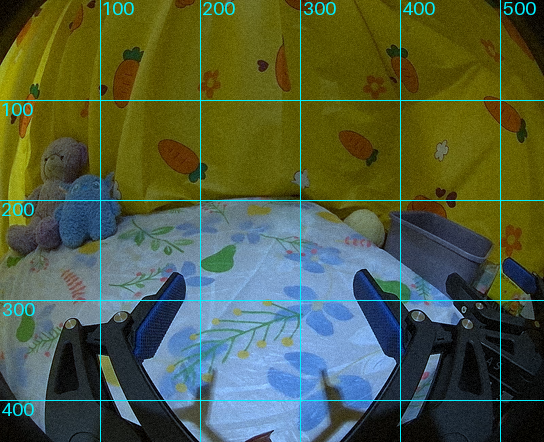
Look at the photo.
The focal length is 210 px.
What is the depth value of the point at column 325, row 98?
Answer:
It's 560 millimetres away.
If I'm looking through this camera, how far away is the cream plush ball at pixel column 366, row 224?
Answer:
It's 541 millimetres away.
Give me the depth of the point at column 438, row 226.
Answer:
I'd say 414 millimetres.
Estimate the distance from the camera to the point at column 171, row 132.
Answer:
I'd say 495 millimetres.
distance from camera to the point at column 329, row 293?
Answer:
278 millimetres or so.
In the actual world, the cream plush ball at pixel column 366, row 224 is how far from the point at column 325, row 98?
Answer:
Best guess: 409 millimetres.
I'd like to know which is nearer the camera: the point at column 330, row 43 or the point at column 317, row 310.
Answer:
Looks like the point at column 317, row 310.
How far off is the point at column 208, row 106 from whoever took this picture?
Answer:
Roughly 490 millimetres.
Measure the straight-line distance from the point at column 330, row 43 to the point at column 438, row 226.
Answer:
Roughly 622 millimetres in a straight line.
